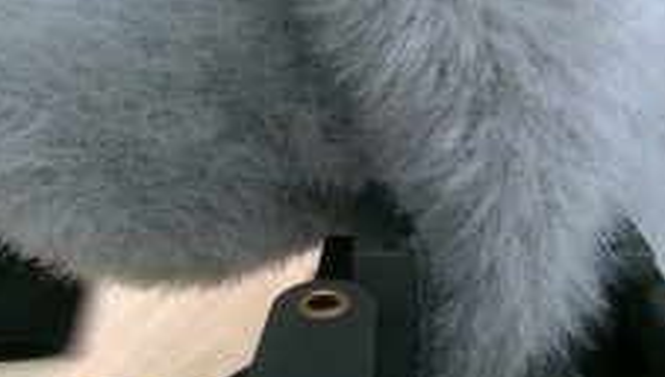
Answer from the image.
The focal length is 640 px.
> Figure out whether the spot at pixel (186,357) or the spot at pixel (257,75) is nearer the camera. Return JSON.
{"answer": "spot at pixel (257,75)"}
> Work out how far the spot at pixel (316,204) is from the spot at pixel (257,75). Measure in metres. Return JSON.
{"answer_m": 0.021}
> I need to know: is the spot at pixel (604,334) over 0.05m from the camera? Return JSON.
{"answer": true}
> Please identify which of the spot at pixel (542,169) and the spot at pixel (316,204) is nearest the camera. Return JSON.
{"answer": "spot at pixel (542,169)"}
